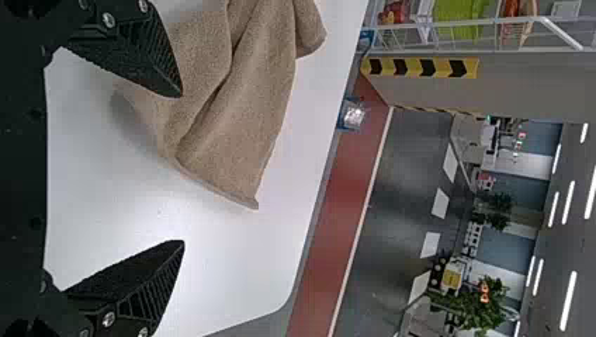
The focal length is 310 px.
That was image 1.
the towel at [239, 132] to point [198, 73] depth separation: 0.075 m.
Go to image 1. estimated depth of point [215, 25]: 0.280 m.
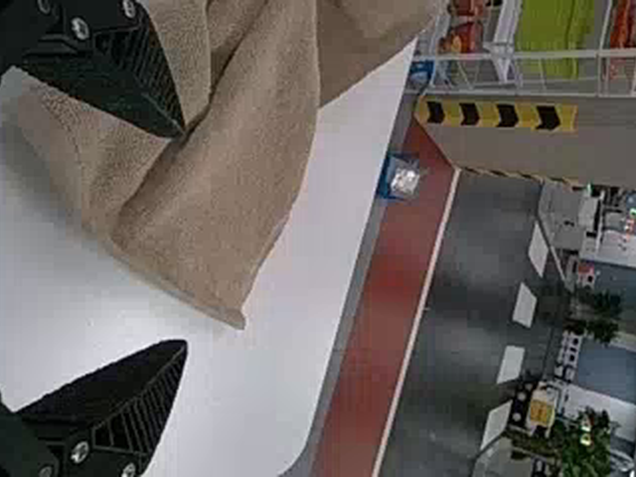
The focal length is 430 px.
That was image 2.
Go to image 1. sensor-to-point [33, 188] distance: 0.097 m.
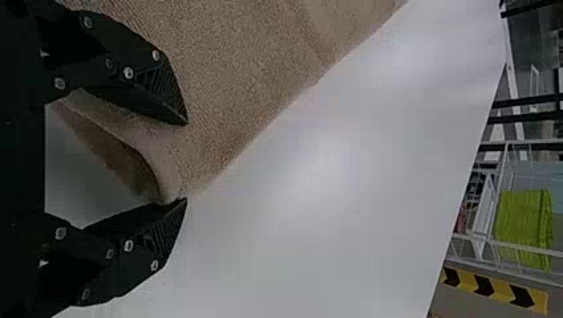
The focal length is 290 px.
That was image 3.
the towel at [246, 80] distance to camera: 0.231 m.
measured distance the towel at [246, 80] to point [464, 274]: 2.260 m.
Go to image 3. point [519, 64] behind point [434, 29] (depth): 5.046 m.
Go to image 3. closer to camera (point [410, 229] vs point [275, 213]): Point [275, 213].
